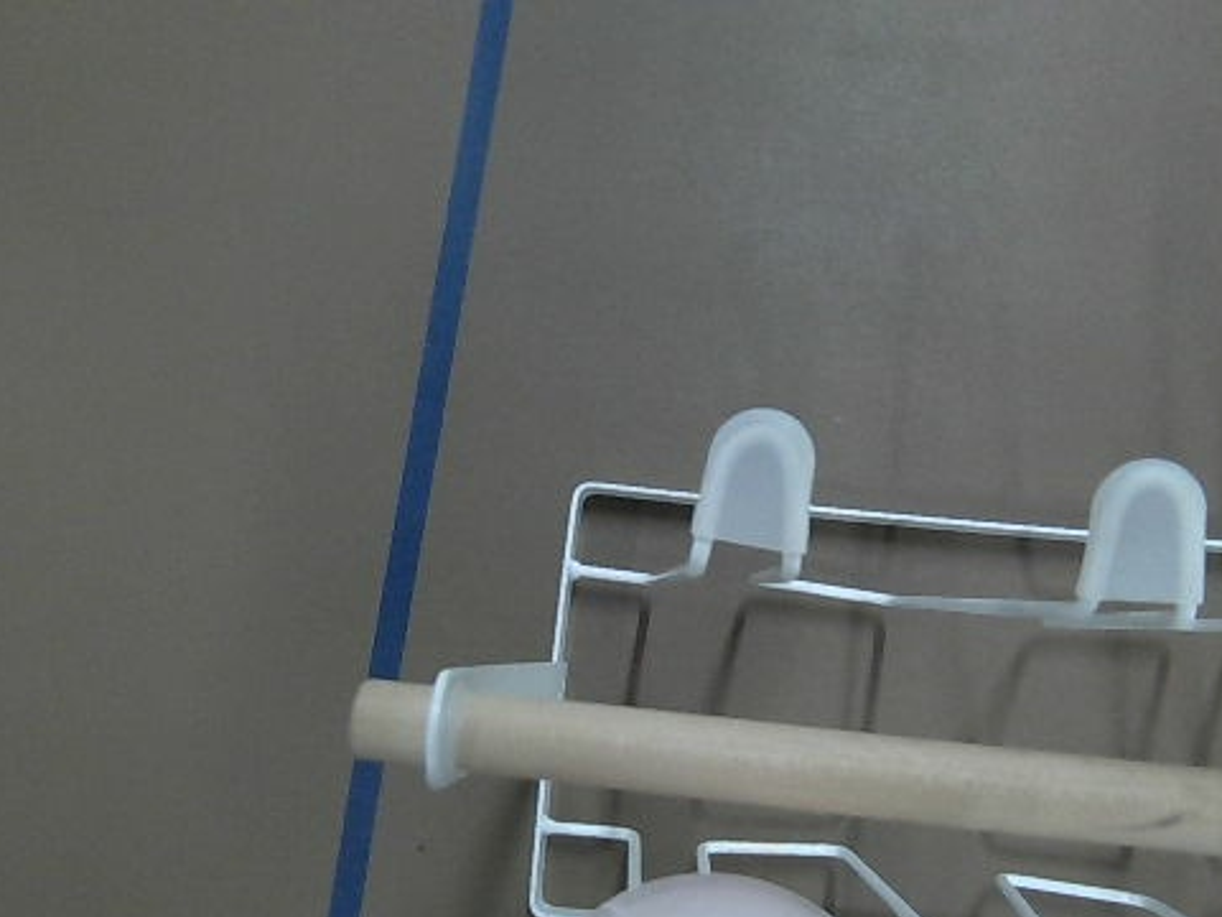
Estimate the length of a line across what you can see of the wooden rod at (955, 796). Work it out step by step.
True size ≈ 1.4 cm
Opposite edges: (952, 828), (961, 744)
Apparent size = √((961 - 952)² + (828 - 744)²) = 84 px
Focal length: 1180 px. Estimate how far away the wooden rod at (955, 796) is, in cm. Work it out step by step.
Depth = focal length × true size / apparent size = 1180 × 1.4 / 84 = 19.7 cm
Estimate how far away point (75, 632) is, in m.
0.38
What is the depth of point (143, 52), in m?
0.39
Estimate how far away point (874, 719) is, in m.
0.36
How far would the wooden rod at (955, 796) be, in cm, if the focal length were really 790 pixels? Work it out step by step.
Depth = focal length × true size / apparent size = 790 × 1.4 / 84 = 13.2 cm
